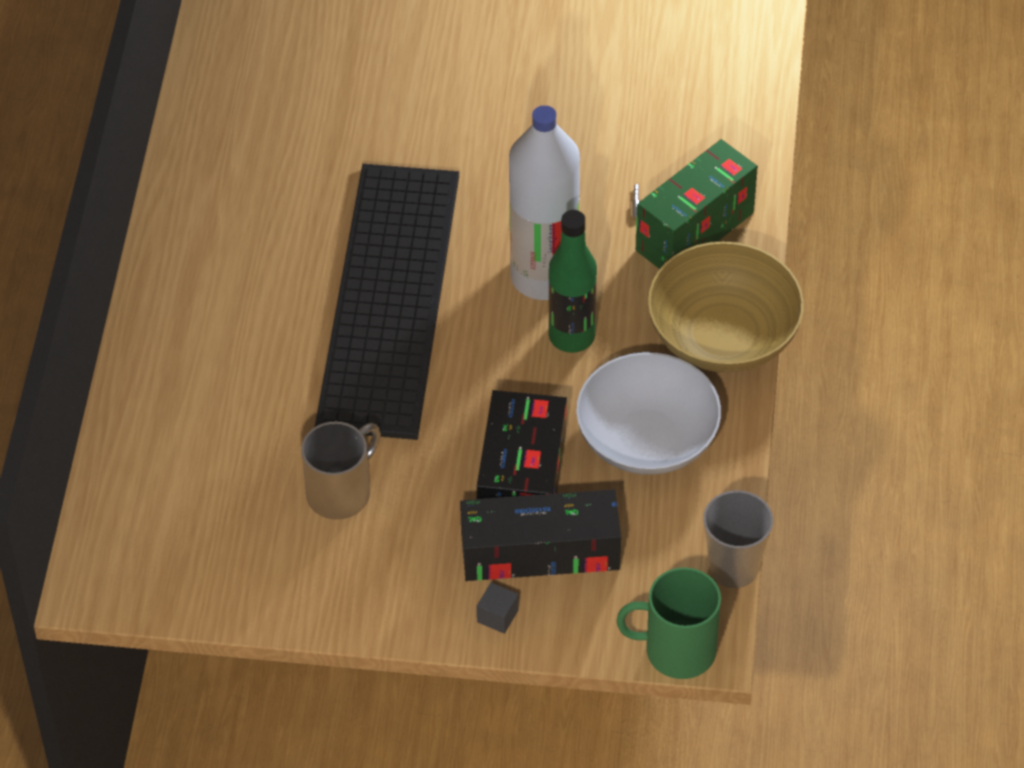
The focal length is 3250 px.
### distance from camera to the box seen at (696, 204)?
13.6 feet

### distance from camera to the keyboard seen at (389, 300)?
13.7 feet

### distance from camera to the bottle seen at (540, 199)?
13.2 feet

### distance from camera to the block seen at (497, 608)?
12.7 feet

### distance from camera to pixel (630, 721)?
15.1 feet

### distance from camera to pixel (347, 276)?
13.8 feet

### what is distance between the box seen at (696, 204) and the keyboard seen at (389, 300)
1.4 feet

